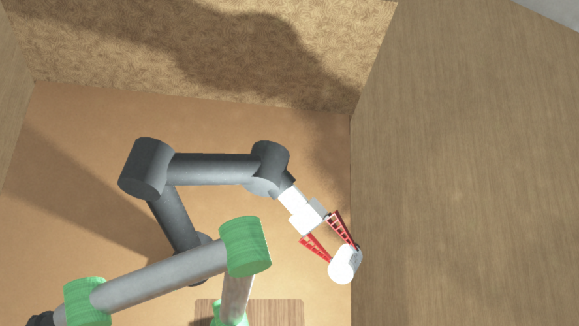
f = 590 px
| extra camera distance the surface at (343, 29) compared to the surface at (258, 144) (feet) | 1.0 |
| range to the bottle at (344, 264) (feet) | 4.6 |
| the surface at (200, 180) or the surface at (182, 151) in front | surface at (200, 180) |
| nearer of the surface at (208, 240) and the surface at (166, 186) | surface at (166, 186) |
| measured depth of the surface at (290, 181) (feet) | 4.7 |
| straight-line distance the bottle at (344, 264) to the surface at (258, 144) (feet) | 1.2 |
